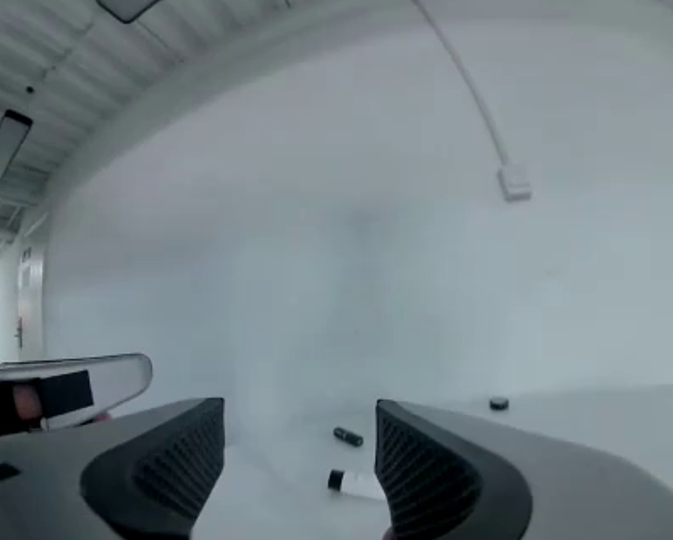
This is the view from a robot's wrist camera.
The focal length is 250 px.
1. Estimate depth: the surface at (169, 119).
Approximately 1073 mm
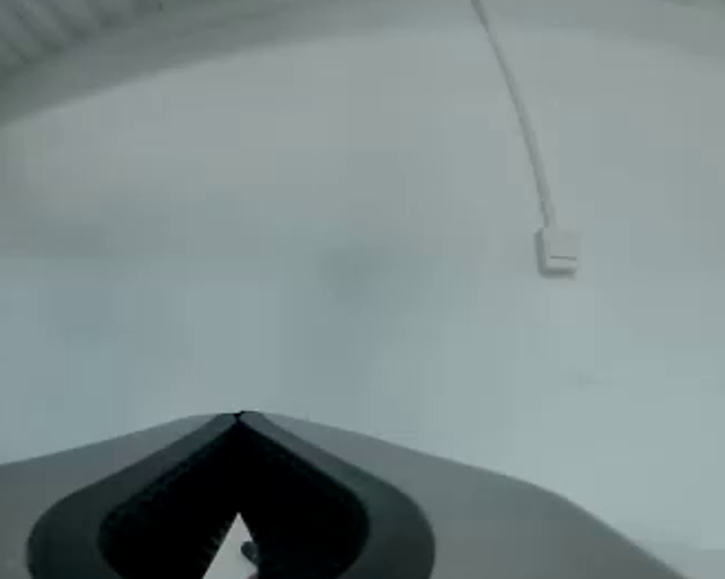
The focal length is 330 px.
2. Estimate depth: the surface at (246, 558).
Approximately 452 mm
